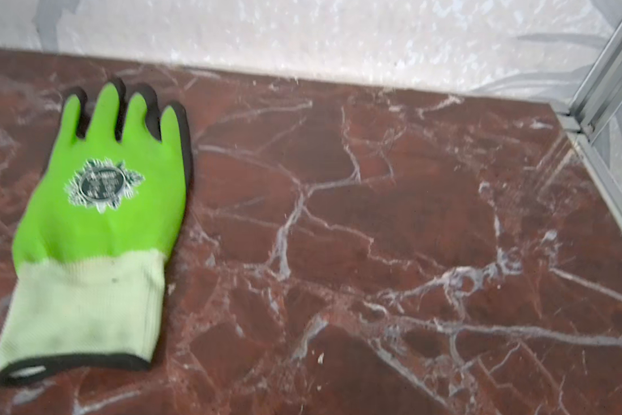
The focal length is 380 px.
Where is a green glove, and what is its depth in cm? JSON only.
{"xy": [99, 185], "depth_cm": 26.3}
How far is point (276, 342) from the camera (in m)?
0.229
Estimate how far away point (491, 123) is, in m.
0.383
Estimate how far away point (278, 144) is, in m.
0.333
